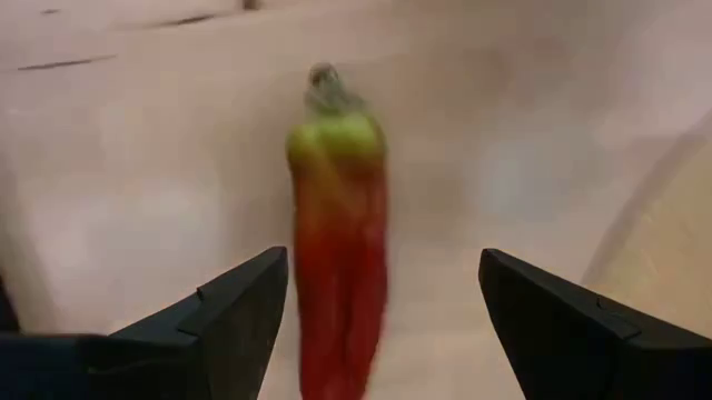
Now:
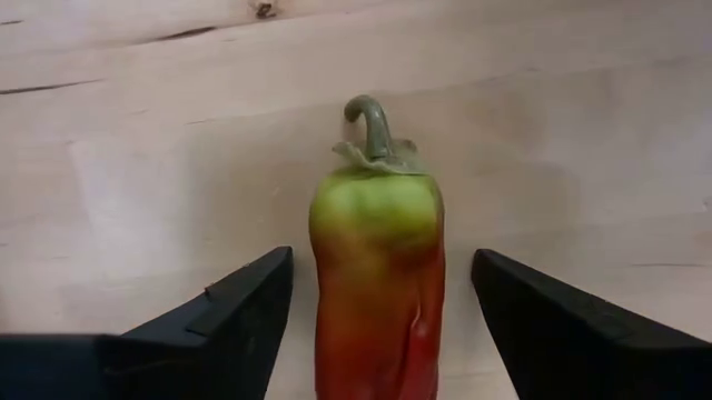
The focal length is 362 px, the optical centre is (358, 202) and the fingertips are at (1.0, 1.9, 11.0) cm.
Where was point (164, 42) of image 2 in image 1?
[170, 27]
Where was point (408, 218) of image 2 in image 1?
[358, 141]
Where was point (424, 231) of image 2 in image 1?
[370, 152]
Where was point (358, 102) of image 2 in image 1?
[321, 69]
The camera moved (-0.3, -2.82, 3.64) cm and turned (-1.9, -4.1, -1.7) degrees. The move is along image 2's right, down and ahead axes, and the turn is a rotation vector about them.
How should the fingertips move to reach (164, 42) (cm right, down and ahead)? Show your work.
Same point in image 1: (170, 27)
Lens distortion: small
Without the rotation = (170, 27) rotated by (1.9, 4.1, 1.7) degrees = (204, 13)
Shift in x = 204 - 164 = 40 px
Pixels from centre = 204 - 358 = -154 px
Depth = (focal length · move right - pixels from centre · move ahead) / shift = (362 · (-0.3) - (-154) · 3.64) / 40 = (-108.6 - (-560.56)) / 40 = 451.96 / 40 = 11.3 cm
Right of the camera = (x - centre x) · depth / focal length = (164 - 358) · 11.3 / 362 = -6.1 cm
Down from the camera = (y - centre y) · depth / focal length = (42 - 202) · 11.3 / 362 = -5.0 cm
Offset = (right, down, depth) - fingertips = (-6.1, -5.0, 11.3) - (1.0, 1.9, 11.0) = (-7.1, -6.9, 0.3) cm
Would the fingertips close on that exact spot? no
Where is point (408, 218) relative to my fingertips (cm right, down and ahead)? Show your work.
Same point in image 1: (358, 141)
Lens distortion: small
Without the rotation = (358, 141) rotated by (1.9, 4.1, 1.7) degrees = (386, 129)
Shift in y = 129 - 218 = -89 px
Pixels from centre = 129 - 202 = -73 px
Depth = (focal length · move down - pixels from centre · move ahead) / shift = (362 · (-2.82) - (-73) · 3.64) / (-89) = (-1020.84 - (-265.72)) / (-89) = -755.12 / (-89) = 8.5 cm
Right of the camera = (x - centre x) · depth / focal length = (408 - 358) · 8.5 / 362 = 1.2 cm
Down from the camera = (y - centre y) · depth / focal length = (218 - 202) · 8.5 / 362 = 0.4 cm
Offset = (right, down, depth) - fingertips = (1.2, 0.4, 8.5) - (1.0, 1.9, 11.0) = (0.2, -1.5, -2.5) cm
Would the fingertips close on that exact spot? no
